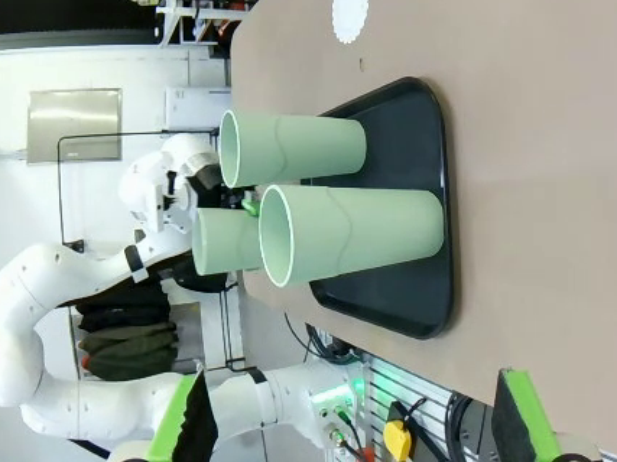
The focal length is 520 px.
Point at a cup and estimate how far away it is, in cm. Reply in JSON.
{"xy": [322, 233], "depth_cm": 41.7}
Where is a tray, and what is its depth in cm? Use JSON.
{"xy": [405, 298], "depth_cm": 55.8}
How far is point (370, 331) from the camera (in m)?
0.637
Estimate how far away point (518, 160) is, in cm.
39.7
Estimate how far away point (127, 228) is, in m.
3.952
